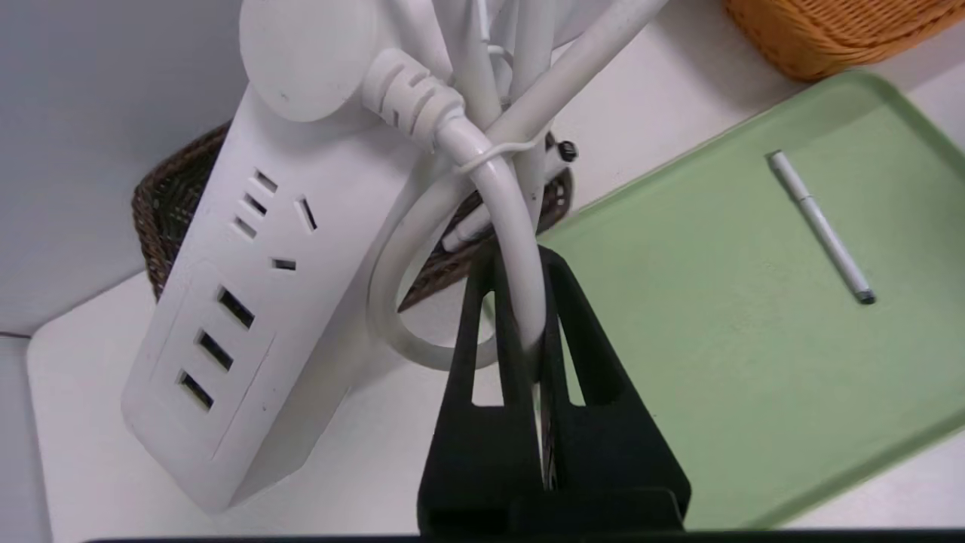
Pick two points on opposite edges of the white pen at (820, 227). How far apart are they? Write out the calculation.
Real size ≈ 13.7 cm
Edges: (773, 153), (870, 303)
Size in pixels = sqrt((870 - 773)^2 + (303 - 153)^2) = 179 px
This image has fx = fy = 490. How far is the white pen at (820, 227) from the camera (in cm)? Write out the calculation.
Depth = focal length * real size / size in pixels = 490 * 13.7 / 179 = 37.5 cm
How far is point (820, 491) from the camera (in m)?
0.33
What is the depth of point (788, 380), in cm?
35.4
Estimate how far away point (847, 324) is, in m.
0.36
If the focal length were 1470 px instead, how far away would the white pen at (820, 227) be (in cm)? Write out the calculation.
Depth = focal length * real size / size in pixels = 1470 * 13.7 / 179 = 112.5 cm
